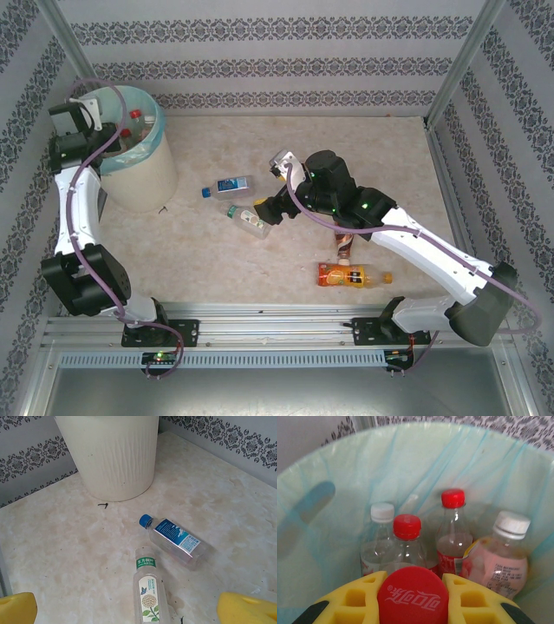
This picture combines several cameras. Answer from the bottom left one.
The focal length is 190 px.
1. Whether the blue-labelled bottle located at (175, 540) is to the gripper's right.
yes
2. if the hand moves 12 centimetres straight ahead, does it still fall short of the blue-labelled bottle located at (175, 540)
yes
